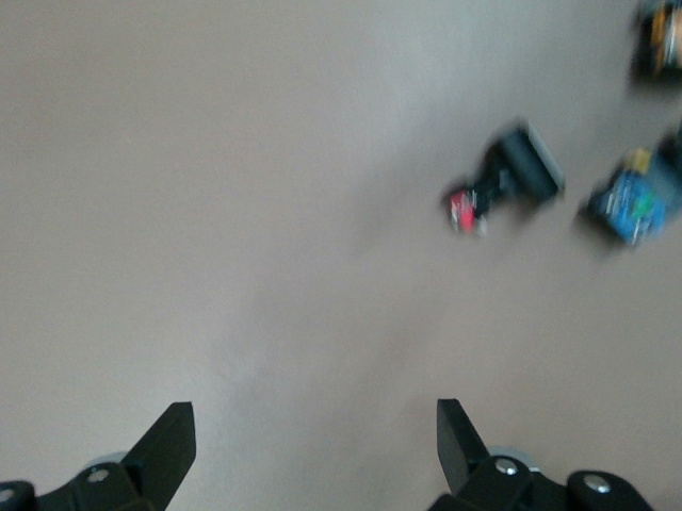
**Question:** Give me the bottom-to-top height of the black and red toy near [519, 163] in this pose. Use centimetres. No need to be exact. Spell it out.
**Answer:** three centimetres

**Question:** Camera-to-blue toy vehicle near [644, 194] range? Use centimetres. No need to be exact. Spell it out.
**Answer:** twenty-three centimetres

